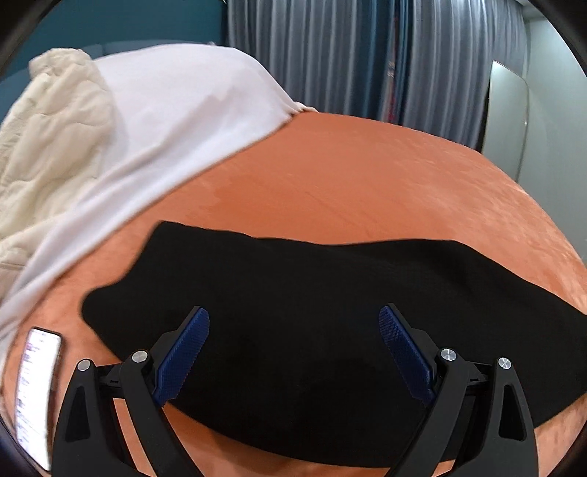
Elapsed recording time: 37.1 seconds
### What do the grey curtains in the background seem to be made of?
Woven fabric

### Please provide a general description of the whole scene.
A black garment lies spread across an orange bed cover, with a gripper's black jaws and blue pads in the foreground. White and cream bedding is gathered on the left, and a phone-like device with a lit screen is at the lower left. Grey curtains hang in the background.

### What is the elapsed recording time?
The elapsed recording time is 37.1 seconds.

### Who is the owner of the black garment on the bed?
The owner of the black garment cannot be determined from the photo.

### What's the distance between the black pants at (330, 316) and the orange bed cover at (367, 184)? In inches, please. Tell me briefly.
I'd say 12.1 inches.

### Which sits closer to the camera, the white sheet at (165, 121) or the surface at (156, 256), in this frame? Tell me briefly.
That would be the surface at (156, 256).

